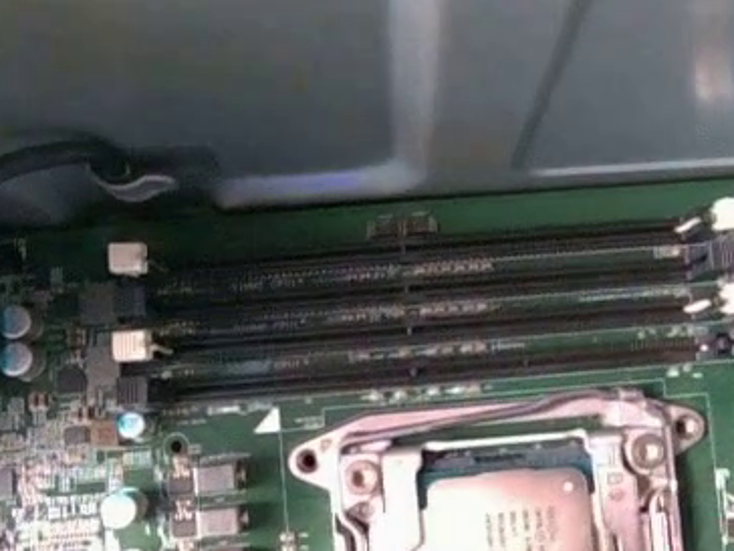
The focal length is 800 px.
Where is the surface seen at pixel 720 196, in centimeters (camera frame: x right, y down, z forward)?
(9.2, -2.1, 20.2)

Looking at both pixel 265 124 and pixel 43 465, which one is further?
pixel 43 465

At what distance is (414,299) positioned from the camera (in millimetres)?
199

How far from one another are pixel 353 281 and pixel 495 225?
39 millimetres

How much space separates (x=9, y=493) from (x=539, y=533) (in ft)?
0.42

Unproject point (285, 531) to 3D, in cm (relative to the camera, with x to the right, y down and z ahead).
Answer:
(-2.0, 6.2, 19.1)

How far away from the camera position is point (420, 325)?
0.648 ft

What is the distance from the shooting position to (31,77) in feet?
0.47

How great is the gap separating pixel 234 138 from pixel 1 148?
1.82 inches

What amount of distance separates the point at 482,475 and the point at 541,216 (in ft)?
0.22

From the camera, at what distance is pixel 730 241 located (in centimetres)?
18.2

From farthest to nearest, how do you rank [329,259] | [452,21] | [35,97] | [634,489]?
[329,259] → [634,489] → [35,97] → [452,21]

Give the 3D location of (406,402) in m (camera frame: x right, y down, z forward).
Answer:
(0.010, 0.032, 0.196)

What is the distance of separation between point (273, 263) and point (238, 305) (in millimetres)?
14

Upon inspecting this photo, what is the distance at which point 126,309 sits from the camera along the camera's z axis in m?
0.18

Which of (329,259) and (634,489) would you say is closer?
(634,489)

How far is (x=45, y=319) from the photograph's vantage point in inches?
8.07

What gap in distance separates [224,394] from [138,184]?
0.05 meters

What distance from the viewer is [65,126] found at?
164 millimetres

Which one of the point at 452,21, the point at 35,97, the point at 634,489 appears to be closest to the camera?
the point at 452,21

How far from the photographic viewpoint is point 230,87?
15.3 centimetres

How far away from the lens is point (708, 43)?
13.5 cm

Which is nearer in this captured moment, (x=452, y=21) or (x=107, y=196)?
(x=452, y=21)
